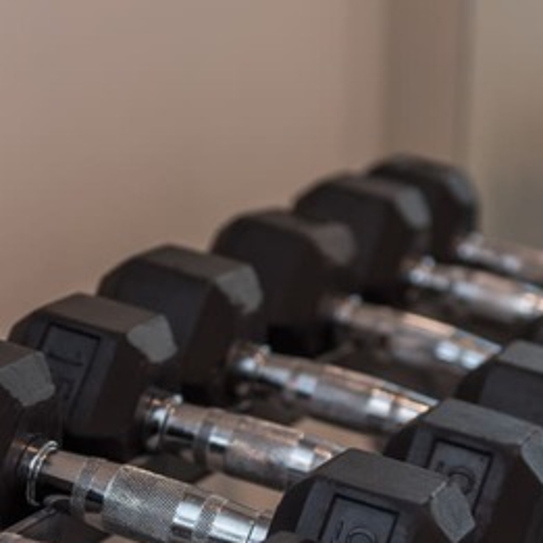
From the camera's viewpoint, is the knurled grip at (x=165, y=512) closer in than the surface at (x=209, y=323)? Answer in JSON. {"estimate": true}
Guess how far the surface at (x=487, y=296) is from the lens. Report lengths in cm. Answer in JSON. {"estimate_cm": 141.9}
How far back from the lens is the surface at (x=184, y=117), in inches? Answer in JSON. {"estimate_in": 58.8}
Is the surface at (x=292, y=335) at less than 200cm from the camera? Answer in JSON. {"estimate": true}
